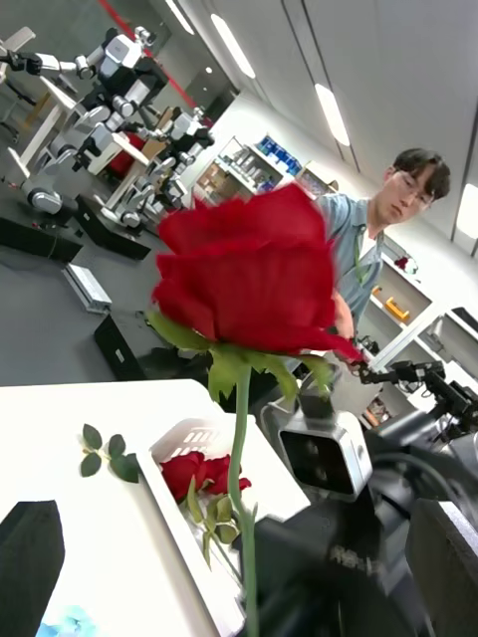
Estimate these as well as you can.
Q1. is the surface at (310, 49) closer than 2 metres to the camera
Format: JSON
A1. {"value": false}

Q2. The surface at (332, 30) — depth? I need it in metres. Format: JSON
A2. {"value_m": 3.290}

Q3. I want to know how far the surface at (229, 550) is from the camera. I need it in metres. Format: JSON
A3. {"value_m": 0.637}

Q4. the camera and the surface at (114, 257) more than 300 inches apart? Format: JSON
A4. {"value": false}

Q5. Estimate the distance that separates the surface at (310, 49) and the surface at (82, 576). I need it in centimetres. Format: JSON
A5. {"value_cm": 451.3}

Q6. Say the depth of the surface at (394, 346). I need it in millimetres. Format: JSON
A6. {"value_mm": 4919}

